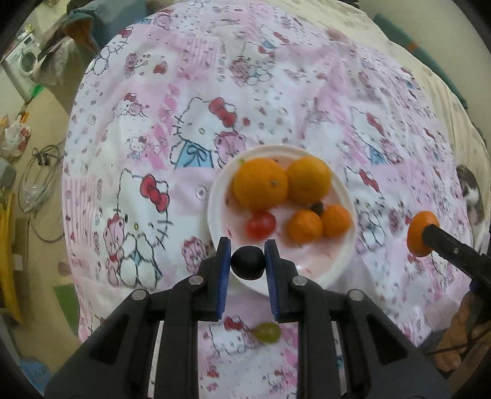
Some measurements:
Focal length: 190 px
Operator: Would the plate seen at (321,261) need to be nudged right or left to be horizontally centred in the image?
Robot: left
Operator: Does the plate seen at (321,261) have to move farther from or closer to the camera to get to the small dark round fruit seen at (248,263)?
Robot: closer
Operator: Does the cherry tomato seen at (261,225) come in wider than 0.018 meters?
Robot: yes
